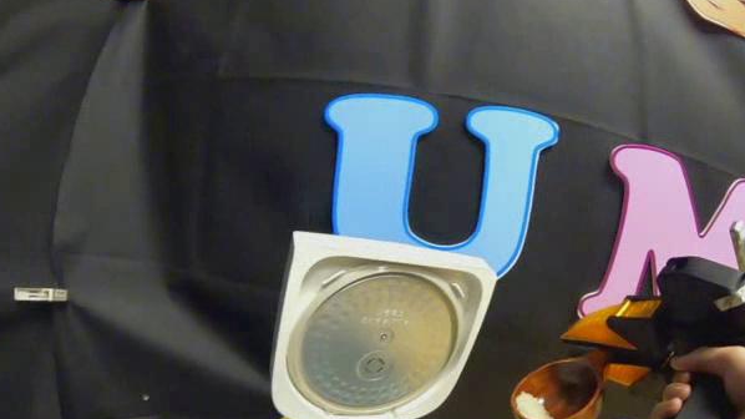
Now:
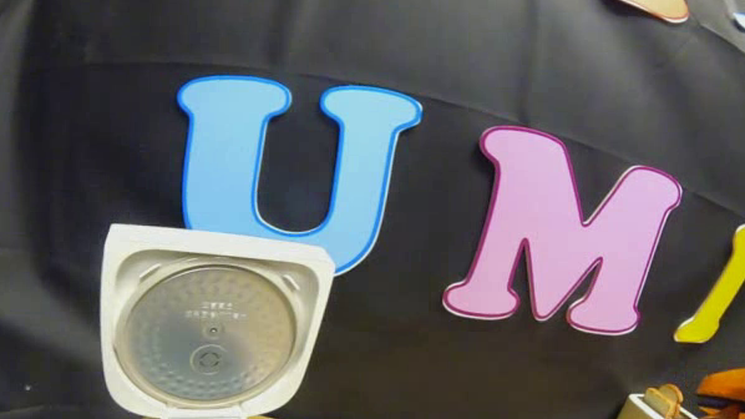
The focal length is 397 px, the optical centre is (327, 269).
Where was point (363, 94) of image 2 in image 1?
[505, 114]
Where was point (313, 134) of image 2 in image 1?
[459, 151]
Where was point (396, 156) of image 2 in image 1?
[538, 173]
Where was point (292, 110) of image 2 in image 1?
[438, 128]
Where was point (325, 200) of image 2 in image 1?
[474, 214]
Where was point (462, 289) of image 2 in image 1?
[596, 299]
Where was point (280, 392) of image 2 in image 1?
[432, 398]
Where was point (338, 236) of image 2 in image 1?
[487, 248]
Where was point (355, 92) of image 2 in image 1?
[498, 113]
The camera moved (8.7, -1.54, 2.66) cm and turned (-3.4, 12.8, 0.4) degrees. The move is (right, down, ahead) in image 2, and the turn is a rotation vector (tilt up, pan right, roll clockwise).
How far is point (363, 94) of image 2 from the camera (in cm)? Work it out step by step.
Same point in image 1: (505, 114)
Lens distortion: too large to triangulate
Depth by eye: about 47.9 cm
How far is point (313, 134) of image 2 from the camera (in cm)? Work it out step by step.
Same point in image 1: (459, 151)
Lens distortion: too large to triangulate
Depth by eye: about 50.4 cm
